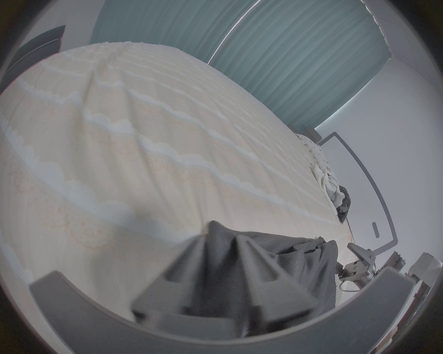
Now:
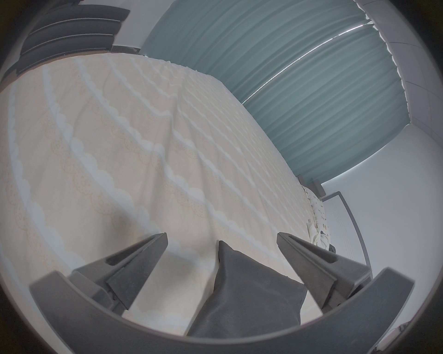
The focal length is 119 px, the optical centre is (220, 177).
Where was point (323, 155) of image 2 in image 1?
[309, 98]
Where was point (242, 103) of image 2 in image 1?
[208, 63]
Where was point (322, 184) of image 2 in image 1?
[316, 129]
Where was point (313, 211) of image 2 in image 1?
[312, 156]
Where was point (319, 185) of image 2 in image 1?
[312, 130]
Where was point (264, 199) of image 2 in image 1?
[247, 135]
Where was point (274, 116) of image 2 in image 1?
[246, 68]
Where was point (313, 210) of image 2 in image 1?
[312, 154]
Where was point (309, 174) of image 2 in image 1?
[300, 121]
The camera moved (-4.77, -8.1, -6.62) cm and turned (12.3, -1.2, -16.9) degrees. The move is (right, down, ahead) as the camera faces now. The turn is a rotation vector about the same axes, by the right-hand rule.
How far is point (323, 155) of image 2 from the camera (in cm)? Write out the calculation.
Same point in image 1: (309, 98)
Lens distortion: too large to triangulate
Depth by eye: about 133.3 cm
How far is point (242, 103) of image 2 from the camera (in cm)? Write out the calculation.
Same point in image 1: (208, 63)
Lens distortion: too large to triangulate
Depth by eye: about 124.9 cm
